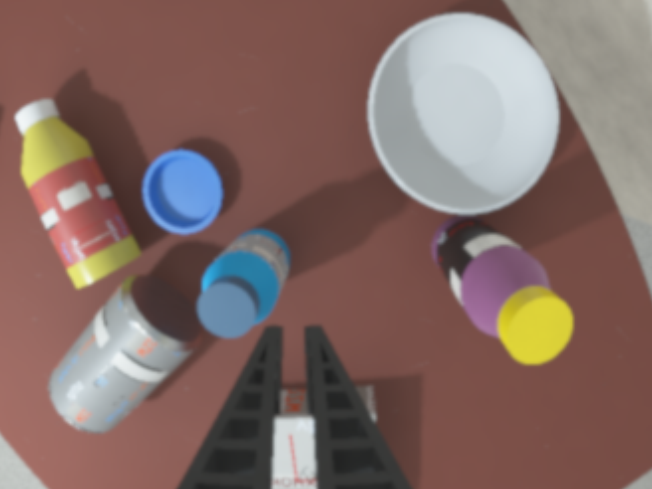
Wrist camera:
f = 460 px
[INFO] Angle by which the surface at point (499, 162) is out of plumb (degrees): 60
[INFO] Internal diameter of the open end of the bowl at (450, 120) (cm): 11.4
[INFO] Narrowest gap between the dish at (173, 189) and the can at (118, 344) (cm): 3.6
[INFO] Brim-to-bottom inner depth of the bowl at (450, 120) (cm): 2.9
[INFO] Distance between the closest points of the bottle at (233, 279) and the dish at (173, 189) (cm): 2.0
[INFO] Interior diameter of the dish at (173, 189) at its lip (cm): 4.9
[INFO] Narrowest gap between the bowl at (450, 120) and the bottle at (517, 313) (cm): 0.7
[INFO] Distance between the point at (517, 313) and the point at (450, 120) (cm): 15.4
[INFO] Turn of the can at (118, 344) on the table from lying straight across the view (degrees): 46
